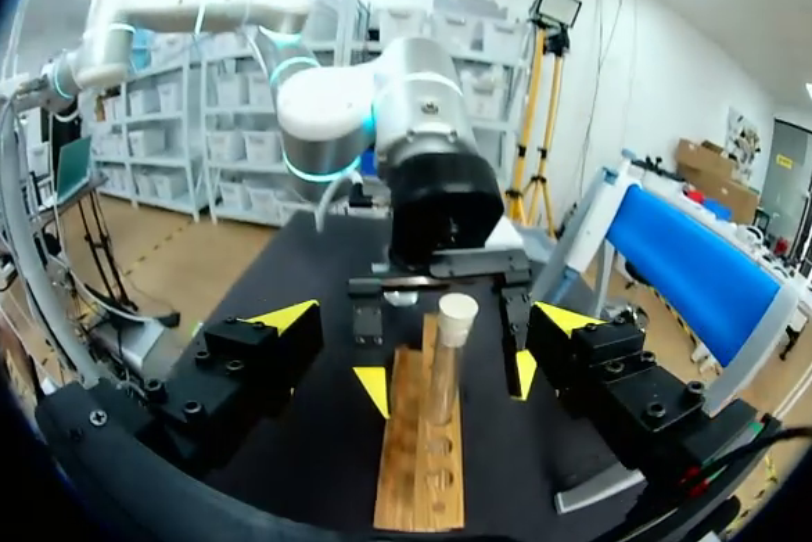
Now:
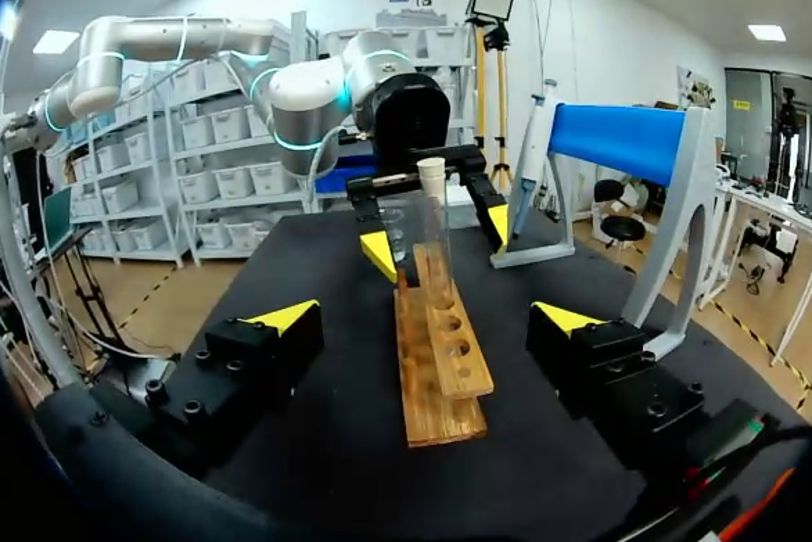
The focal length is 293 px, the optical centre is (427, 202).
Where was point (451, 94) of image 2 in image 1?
[499, 98]
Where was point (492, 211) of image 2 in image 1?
[520, 355]
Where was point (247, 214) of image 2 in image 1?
[272, 179]
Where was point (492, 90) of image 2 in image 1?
[543, 98]
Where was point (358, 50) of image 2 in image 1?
[399, 63]
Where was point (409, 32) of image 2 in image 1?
[466, 20]
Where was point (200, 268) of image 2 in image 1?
[216, 226]
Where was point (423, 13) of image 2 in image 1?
[484, 2]
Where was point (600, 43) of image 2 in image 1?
[659, 68]
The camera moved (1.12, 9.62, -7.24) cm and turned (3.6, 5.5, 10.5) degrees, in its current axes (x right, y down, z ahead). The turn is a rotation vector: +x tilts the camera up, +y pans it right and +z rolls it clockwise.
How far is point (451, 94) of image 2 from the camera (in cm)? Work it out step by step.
Match in image 1: (499, 98)
Lens distortion: too large to triangulate
Depth by eye ≈ 178.3 cm
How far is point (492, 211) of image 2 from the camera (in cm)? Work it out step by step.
Match in image 1: (520, 355)
Lens distortion: too large to triangulate
Depth by eye ≈ 24.5 cm
